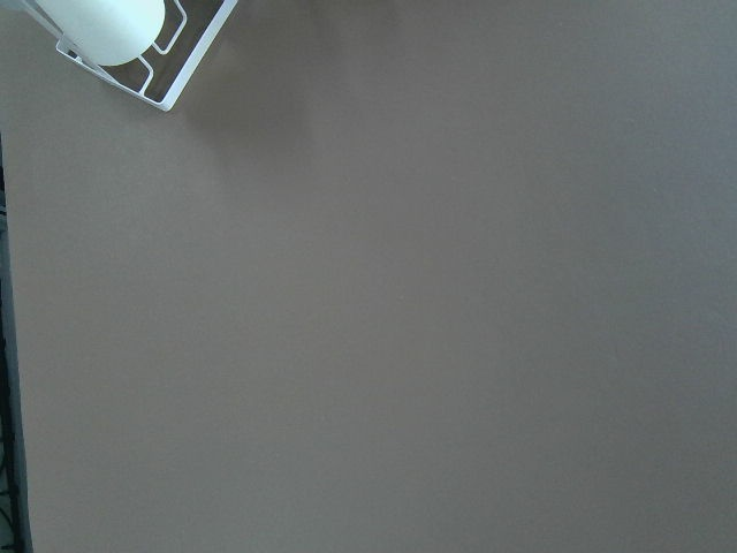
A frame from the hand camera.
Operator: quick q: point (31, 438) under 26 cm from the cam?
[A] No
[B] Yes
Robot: A
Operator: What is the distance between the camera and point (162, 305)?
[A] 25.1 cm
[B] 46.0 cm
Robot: B
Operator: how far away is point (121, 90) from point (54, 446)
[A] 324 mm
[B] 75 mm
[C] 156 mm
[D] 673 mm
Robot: A
